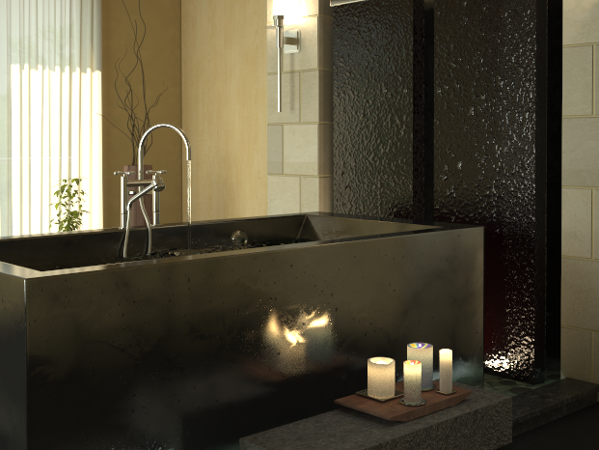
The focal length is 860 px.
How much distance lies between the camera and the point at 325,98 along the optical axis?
194 inches

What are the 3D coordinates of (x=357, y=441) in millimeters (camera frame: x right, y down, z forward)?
(178, 665, 2694)

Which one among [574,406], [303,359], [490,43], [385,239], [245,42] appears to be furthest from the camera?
[245,42]

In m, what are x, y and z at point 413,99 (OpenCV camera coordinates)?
(0.59, -0.65, 4.40)

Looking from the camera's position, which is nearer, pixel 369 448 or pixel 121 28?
pixel 369 448

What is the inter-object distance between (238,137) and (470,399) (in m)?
3.28

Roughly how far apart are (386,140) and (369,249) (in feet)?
4.52

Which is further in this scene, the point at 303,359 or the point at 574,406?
the point at 574,406

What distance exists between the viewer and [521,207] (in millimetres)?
3973

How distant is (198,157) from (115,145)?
621 mm

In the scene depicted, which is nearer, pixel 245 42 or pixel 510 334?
pixel 510 334

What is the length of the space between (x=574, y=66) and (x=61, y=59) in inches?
138

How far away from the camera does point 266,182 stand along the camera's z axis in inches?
228

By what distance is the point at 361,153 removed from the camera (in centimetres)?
470

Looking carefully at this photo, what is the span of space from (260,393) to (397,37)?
224 cm

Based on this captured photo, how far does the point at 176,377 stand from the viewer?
274cm

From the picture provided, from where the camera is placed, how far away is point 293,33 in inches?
197

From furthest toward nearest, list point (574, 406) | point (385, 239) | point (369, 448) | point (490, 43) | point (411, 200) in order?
point (411, 200) > point (490, 43) > point (574, 406) > point (385, 239) > point (369, 448)

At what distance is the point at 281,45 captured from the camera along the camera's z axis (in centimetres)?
494

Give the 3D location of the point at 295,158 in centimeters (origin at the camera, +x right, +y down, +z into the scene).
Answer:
(-2, -39, 507)

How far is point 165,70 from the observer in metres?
6.35

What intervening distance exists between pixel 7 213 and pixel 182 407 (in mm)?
3279

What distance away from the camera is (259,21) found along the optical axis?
5732 millimetres
